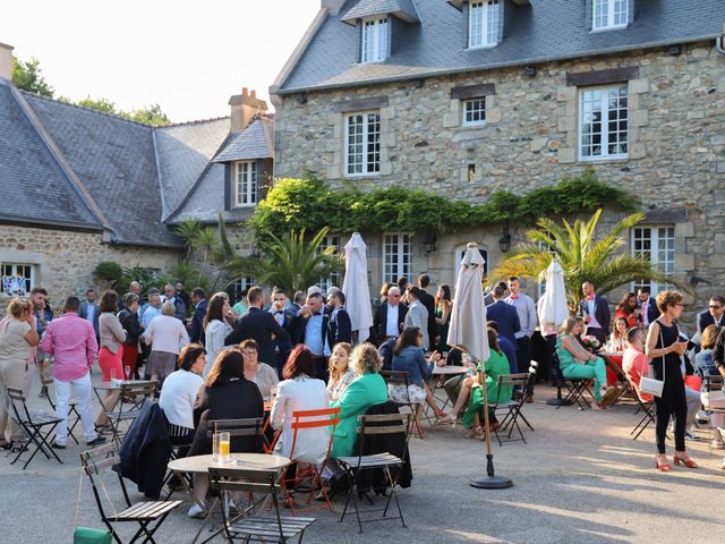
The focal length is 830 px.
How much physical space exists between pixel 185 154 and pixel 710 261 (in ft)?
53.9

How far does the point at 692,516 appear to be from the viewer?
6.48 metres

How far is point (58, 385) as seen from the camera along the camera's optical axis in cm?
898

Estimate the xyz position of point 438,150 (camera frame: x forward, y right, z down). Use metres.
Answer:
(17.97, 1.66, -2.64)

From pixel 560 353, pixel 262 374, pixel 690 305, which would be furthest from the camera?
pixel 690 305

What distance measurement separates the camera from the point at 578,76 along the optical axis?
16.5 metres

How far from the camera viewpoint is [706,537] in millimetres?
5949

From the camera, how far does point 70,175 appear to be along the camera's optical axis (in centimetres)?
2175

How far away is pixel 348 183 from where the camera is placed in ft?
62.1

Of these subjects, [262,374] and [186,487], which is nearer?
[186,487]

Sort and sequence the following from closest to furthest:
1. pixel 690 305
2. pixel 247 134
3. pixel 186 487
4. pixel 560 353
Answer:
pixel 186 487
pixel 560 353
pixel 690 305
pixel 247 134

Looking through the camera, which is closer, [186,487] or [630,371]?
[186,487]

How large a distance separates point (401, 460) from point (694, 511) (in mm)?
2380

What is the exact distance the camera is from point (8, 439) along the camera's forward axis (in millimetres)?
9203

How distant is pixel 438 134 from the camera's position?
1797cm

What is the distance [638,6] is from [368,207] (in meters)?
6.85

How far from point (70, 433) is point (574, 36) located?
41.2 feet

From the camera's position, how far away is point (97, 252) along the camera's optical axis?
68.6ft

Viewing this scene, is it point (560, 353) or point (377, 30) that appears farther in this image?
point (377, 30)

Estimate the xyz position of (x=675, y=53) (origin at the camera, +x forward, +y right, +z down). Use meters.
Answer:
(15.55, 5.88, -4.10)

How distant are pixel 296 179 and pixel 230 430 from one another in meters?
13.5

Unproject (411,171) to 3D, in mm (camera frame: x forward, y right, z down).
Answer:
(18266, 1087, -2211)

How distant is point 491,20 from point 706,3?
172 inches
